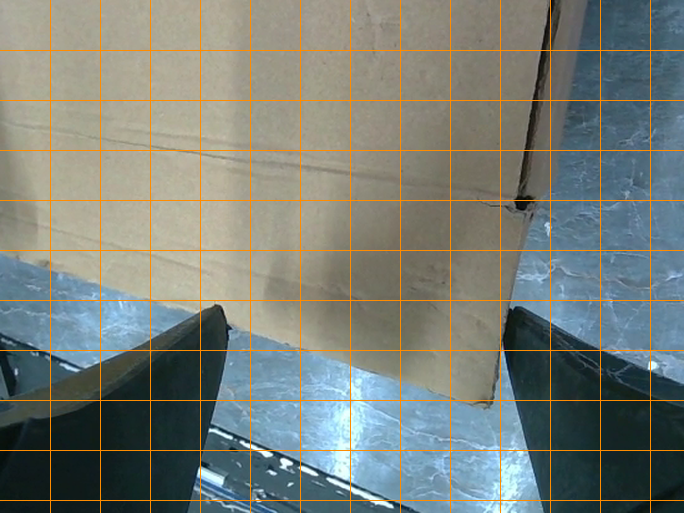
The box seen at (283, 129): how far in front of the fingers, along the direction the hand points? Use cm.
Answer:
It's 4.1 cm.
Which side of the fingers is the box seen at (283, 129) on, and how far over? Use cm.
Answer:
2.3 cm to the left, approximately.
